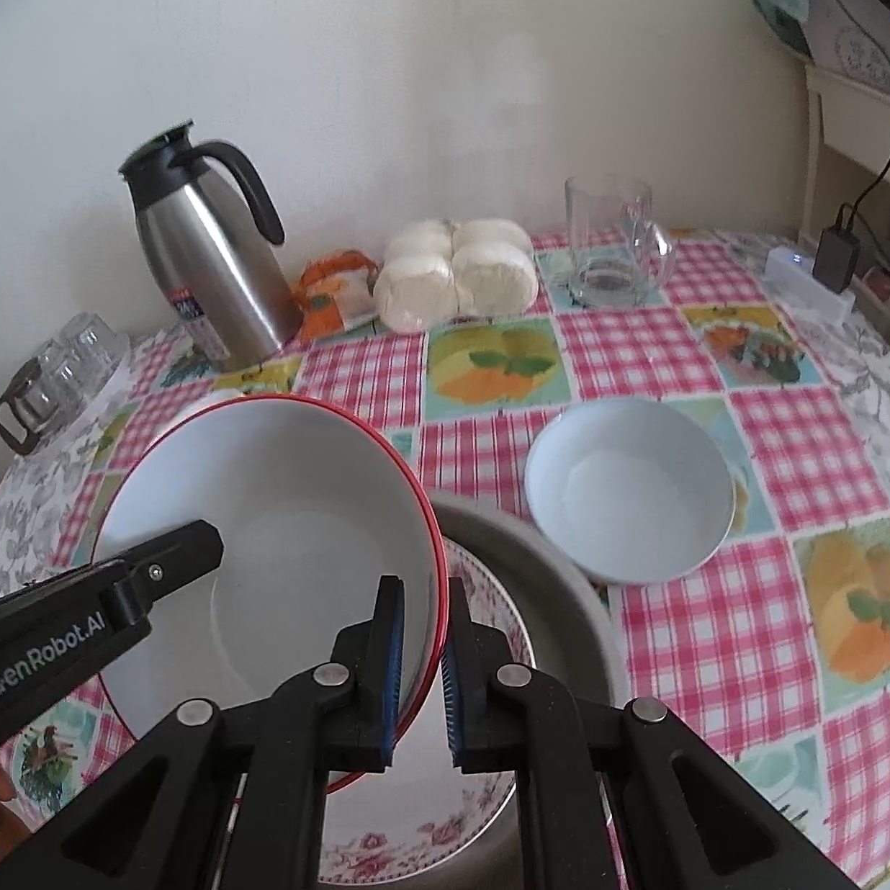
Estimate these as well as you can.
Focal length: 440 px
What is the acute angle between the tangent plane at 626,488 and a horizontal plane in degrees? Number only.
8
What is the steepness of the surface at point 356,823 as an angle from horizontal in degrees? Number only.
15
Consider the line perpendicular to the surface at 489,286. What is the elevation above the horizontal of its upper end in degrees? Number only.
3
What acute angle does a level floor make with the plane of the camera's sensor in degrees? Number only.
40
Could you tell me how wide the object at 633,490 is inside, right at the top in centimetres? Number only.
10.2
